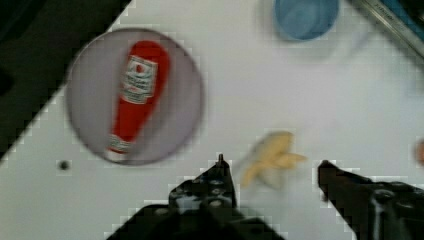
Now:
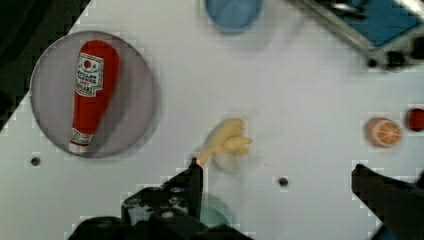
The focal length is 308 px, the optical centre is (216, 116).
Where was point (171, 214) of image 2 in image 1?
on the gripper
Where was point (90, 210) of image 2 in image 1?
out of view
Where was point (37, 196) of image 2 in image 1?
out of view
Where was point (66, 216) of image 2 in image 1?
out of view
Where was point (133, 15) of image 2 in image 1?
out of view
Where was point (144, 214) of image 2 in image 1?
on the gripper
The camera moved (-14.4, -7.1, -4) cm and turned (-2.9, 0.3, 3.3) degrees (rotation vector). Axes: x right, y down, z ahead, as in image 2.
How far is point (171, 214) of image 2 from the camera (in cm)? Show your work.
Match in image 1: it moves with the camera, so can't triangulate
Estimated depth: about 9.8 cm
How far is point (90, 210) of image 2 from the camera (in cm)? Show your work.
Match in image 1: out of view, so can't triangulate
Estimated depth: about 52.9 cm
